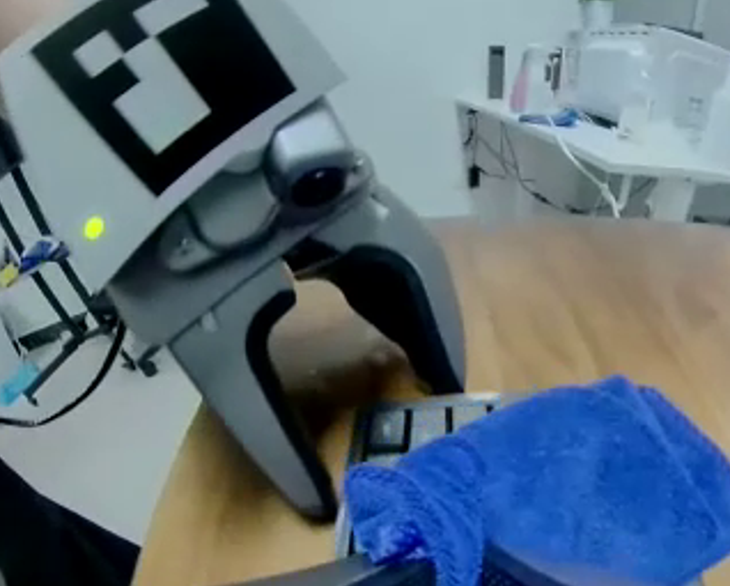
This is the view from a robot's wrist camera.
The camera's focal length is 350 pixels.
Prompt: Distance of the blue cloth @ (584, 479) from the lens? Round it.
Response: The camera is 8cm from the blue cloth @ (584, 479).

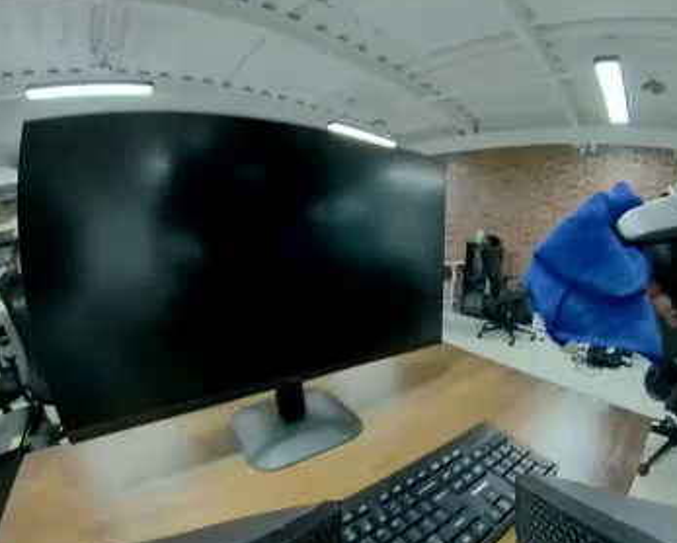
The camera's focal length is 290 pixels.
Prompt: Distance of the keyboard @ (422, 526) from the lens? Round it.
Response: The camera is 21cm from the keyboard @ (422, 526).

